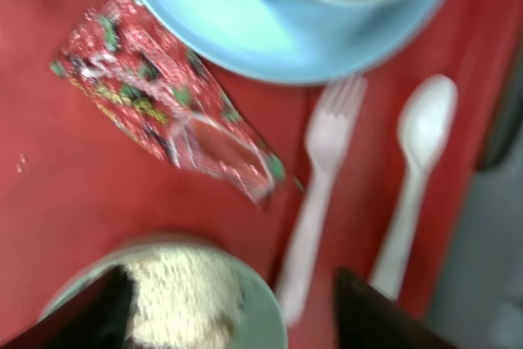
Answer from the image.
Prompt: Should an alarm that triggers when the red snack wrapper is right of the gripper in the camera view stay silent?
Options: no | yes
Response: yes

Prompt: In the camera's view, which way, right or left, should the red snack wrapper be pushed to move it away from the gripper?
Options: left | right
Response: left

